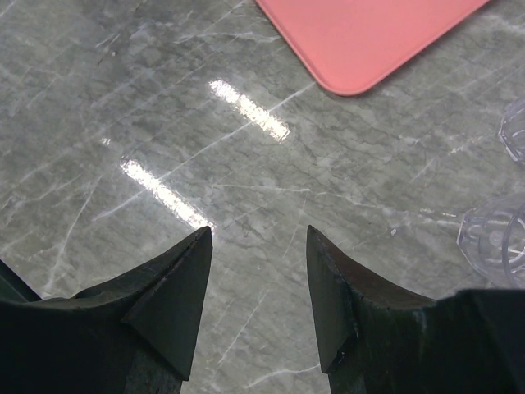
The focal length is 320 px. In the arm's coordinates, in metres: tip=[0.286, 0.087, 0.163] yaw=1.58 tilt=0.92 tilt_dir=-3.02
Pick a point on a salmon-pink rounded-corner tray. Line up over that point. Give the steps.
Salmon-pink rounded-corner tray: pixel (350, 43)
Spot straight below the gripper: (290, 220)
Offset right in the picture ≈ 0.056 m
Offset up in the picture ≈ 0.161 m
Picture right, in the arm's axes = (cos(yaw), sin(yaw)) = (cos(1.58), sin(1.58)) = (-0.009, 1.000)
Picture up, in the arm's axes = (-sin(yaw), cos(yaw)) = (-1.000, -0.009)
Move = offset right × picture right + offset up × picture up = 0.056 × (-0.009, 1.000) + 0.161 × (-1.000, -0.009) = (-0.162, 0.055) m
Target = tip + move = (0.286, 0.087) + (-0.162, 0.055) = (0.124, 0.142) m
Length of the move = √((-0.162)² + 0.055²) = 0.171 m
Lined up before the move (within 0.02 m)? 0.171 ≥ 0.02, so no
